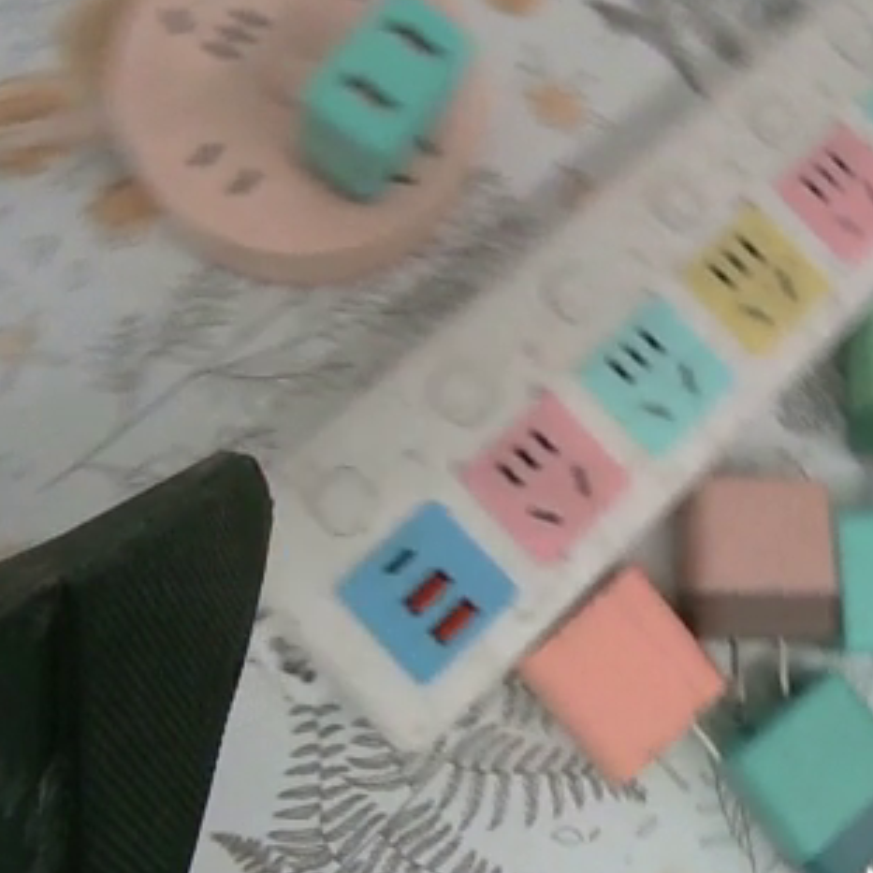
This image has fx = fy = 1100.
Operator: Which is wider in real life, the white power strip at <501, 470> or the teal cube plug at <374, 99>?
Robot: the white power strip
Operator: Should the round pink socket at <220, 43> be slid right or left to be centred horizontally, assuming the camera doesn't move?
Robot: right
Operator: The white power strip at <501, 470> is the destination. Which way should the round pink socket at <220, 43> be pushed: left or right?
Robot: right
